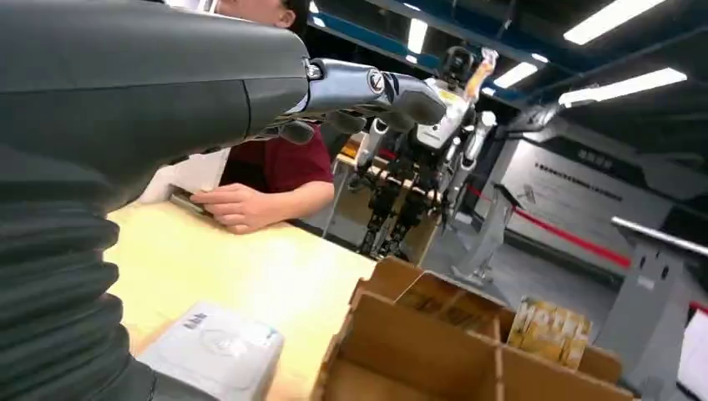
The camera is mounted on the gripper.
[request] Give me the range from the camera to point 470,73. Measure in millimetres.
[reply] 2288
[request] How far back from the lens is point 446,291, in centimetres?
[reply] 20.4
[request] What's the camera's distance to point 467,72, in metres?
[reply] 2.288
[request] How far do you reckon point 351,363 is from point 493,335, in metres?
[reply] 0.095
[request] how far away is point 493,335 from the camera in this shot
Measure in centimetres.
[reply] 23.2
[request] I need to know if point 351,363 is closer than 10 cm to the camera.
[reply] no
